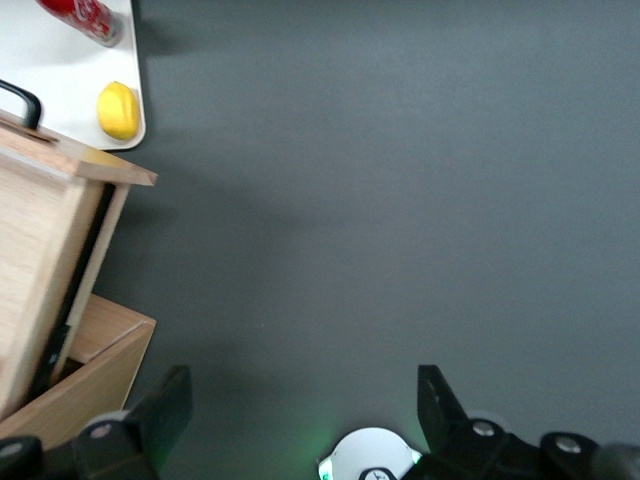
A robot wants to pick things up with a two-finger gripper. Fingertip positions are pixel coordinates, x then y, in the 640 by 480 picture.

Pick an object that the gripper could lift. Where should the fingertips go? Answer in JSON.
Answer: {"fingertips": [[109, 138], [133, 86]]}

